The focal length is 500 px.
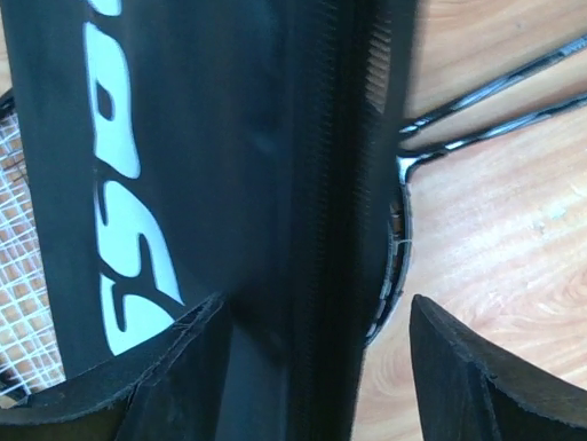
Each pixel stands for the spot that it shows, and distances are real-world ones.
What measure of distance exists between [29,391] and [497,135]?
0.273 metres

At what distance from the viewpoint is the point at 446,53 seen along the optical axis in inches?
9.86

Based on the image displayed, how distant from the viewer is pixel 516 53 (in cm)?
25.0

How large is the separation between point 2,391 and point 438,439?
9.37 inches

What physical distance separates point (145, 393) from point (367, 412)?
210mm

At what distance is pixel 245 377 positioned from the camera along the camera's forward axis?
0.507ft

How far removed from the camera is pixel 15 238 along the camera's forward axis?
0.253m

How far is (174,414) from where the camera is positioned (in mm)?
93

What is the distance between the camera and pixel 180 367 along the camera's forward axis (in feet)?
0.313

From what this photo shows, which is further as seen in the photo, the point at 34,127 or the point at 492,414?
the point at 34,127

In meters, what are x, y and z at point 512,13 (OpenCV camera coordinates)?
(0.111, -0.105, 0.249)

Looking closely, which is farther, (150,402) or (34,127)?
(34,127)

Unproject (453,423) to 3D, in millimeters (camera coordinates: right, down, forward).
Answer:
(33, 42, 97)

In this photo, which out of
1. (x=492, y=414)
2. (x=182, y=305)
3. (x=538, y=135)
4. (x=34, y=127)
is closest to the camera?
(x=492, y=414)

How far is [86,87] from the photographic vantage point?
7.94 inches

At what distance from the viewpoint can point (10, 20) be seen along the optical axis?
0.228m

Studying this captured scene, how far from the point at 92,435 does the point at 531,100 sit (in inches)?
10.15

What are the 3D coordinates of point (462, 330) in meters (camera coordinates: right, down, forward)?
(0.039, 0.025, 0.111)

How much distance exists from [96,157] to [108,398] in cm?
15.1

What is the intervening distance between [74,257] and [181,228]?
8.7cm

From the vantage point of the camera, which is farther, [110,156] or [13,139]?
[13,139]

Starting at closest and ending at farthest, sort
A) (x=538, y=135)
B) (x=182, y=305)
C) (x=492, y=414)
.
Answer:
(x=492, y=414)
(x=182, y=305)
(x=538, y=135)

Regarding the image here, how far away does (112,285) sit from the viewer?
217 mm
